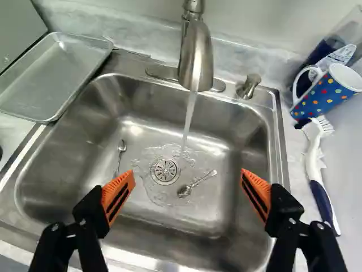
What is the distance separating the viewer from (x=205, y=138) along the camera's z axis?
1.864 ft

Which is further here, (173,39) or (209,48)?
(173,39)

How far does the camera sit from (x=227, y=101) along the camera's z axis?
1.389 ft

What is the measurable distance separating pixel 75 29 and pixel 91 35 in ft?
0.19

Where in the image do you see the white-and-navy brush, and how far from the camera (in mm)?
(313, 159), 354 mm

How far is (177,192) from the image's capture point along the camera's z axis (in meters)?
0.50

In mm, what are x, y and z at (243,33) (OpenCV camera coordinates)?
(166, -316, 388)

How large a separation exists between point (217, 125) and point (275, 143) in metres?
0.20

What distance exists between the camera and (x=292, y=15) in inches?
12.82

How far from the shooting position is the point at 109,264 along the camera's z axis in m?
0.24

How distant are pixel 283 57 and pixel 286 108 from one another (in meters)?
0.15

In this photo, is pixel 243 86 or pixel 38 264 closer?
pixel 38 264

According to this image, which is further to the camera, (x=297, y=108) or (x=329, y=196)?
(x=297, y=108)

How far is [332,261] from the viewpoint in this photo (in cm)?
7.6

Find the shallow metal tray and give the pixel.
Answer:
(53, 73)

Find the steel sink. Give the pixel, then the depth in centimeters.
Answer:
(254, 136), 43.8 centimeters

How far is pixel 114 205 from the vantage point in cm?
13.4

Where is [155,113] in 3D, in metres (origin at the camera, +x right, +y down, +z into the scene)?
(-0.120, -0.112, 0.533)

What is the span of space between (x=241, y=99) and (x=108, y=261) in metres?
0.51

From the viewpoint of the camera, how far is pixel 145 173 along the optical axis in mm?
519
